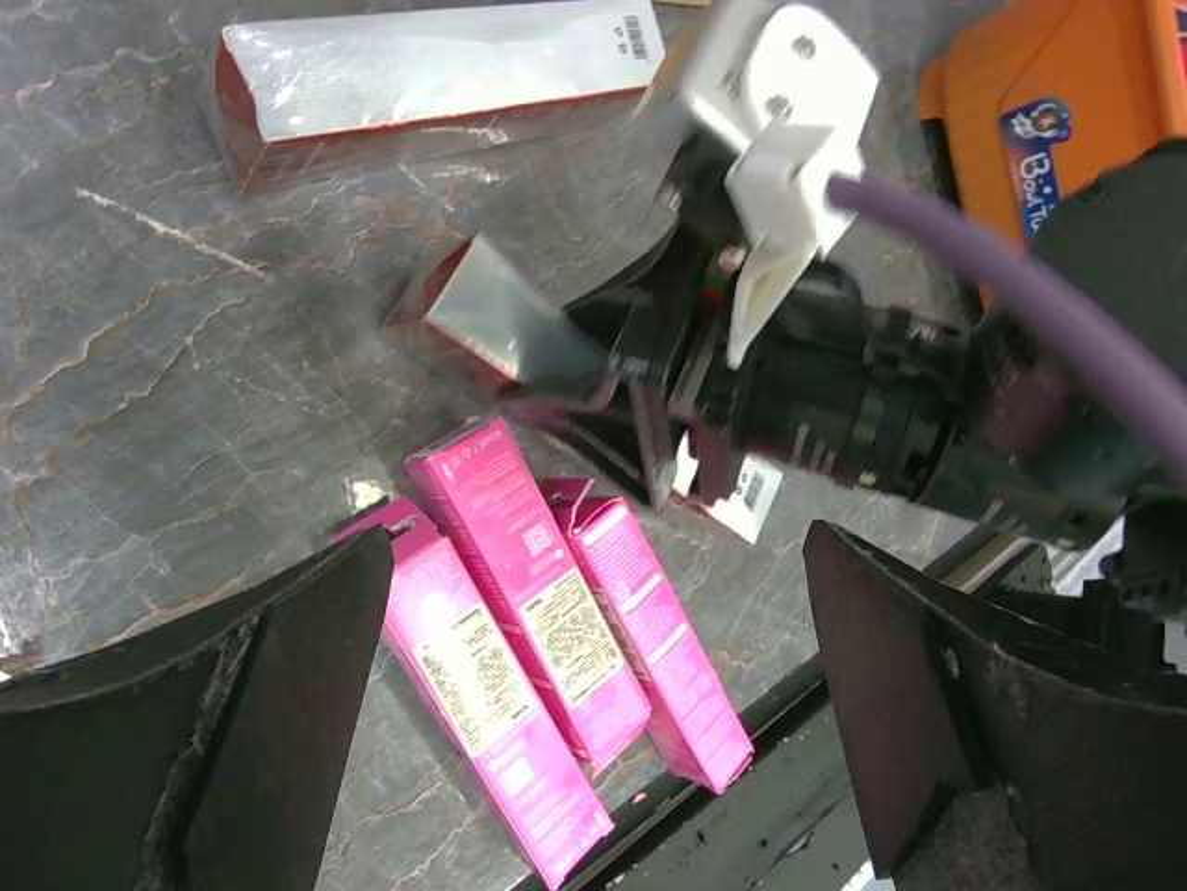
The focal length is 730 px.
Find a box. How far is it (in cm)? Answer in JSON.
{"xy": [475, 481], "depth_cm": 29.9}
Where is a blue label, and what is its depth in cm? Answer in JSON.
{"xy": [1035, 129], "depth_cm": 49.2}
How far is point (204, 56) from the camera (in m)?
0.277
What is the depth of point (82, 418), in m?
0.250
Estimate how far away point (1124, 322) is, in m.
0.133
